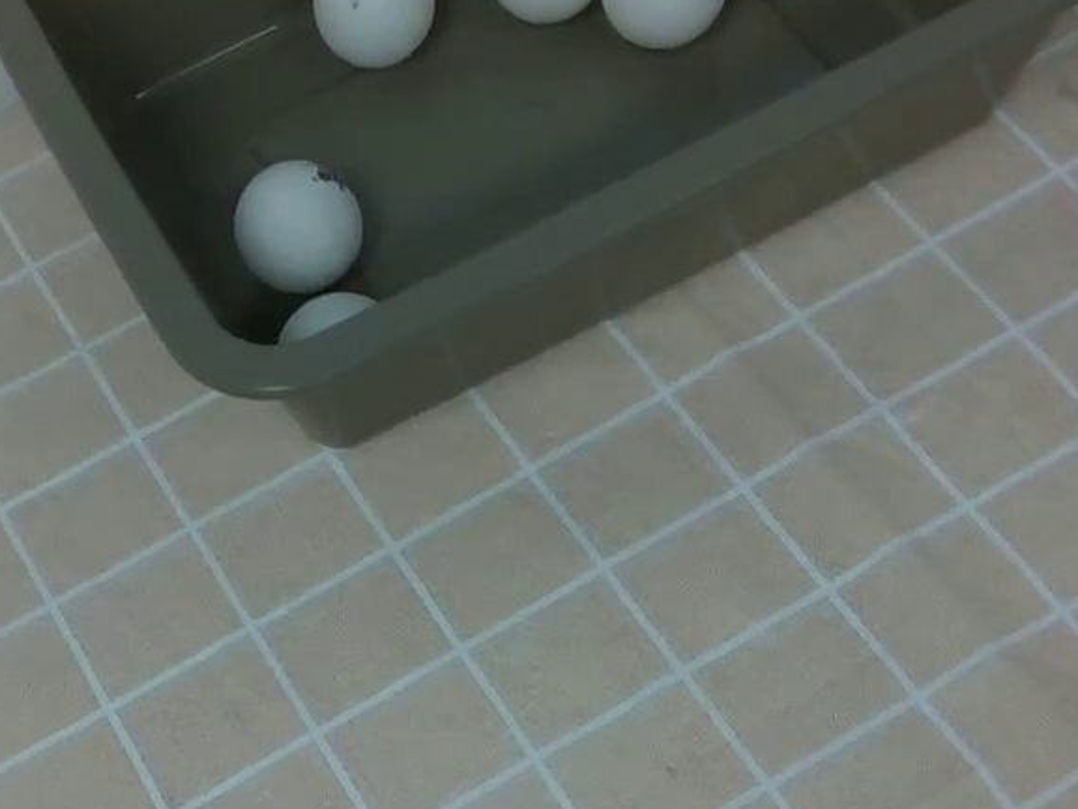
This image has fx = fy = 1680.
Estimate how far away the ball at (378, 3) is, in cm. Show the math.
Actual size: about 4.0 cm
Opposite edges: (313, 3), (435, 3)
Apparent size = 435 - 313 = 122 px
Distance = focal length * actual size / apparent size = 1680 * 4.0 / 122 = 55.1 cm
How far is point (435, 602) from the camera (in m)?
0.490
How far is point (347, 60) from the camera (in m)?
0.568
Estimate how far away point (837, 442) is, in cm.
49.6
